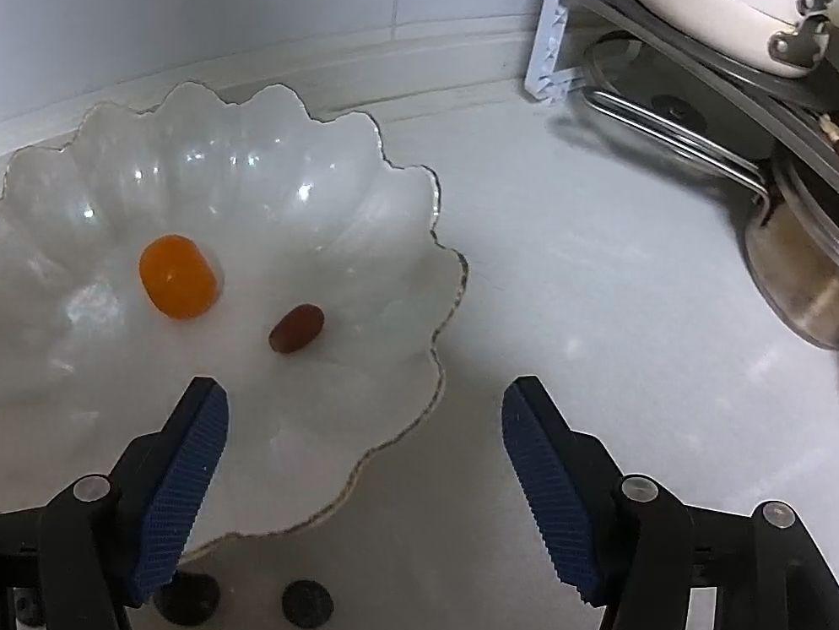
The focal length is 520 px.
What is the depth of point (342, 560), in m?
0.203
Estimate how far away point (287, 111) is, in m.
0.320
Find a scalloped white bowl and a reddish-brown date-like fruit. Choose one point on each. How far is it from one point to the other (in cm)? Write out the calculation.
Scalloped white bowl: at (408, 187), depth ≈ 27.6 cm
Reddish-brown date-like fruit: at (296, 328), depth ≈ 26.1 cm
Difference in the image plane ≈ 9.3 cm
Depth difference = 27.6 − 26.1 = 1.5 cm
Distance = √(difference in the image plane² + depth difference²) = √(9.3² + 1.5²) = 9.4 cm
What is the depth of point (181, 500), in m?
0.083
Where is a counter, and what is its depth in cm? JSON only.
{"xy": [611, 306], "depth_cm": 30.2}
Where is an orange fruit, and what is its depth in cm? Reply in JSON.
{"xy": [181, 276], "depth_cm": 25.4}
